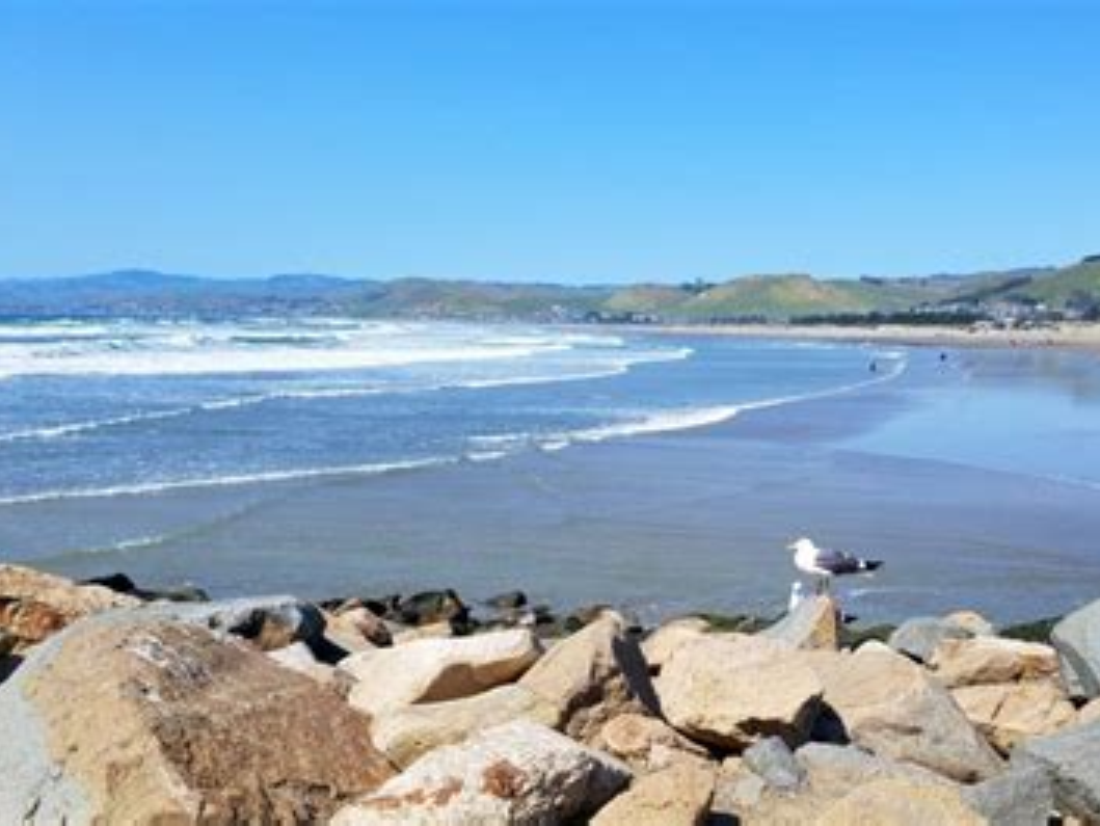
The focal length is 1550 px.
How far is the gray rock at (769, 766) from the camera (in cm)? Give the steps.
Endpoints: (753, 742), (798, 787)
True size ≈ 24.3 cm
Apparent size = √((798 − 753)² + (787 − 742)²) = 64 px
Depth = focal length × true size / apparent size = 1550 × 24.3 / 64 = 588.5 cm
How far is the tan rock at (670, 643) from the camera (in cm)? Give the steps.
Endpoints: (646, 665), (704, 619)
True size ≈ 38.3 cm
Apparent size = √((704 − 646)² + (665 − 619)²) = 74 px
Depth = focal length × true size / apparent size = 1550 × 38.3 / 74 = 802.2 cm
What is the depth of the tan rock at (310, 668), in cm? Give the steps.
Endpoints: (267, 651), (349, 691)
True size ≈ 39.9 cm
Apparent size = √((349 − 267)² + (691 − 651)²) = 91 px
Depth = focal length × true size / apparent size = 1550 × 39.9 / 91 = 679.6 cm
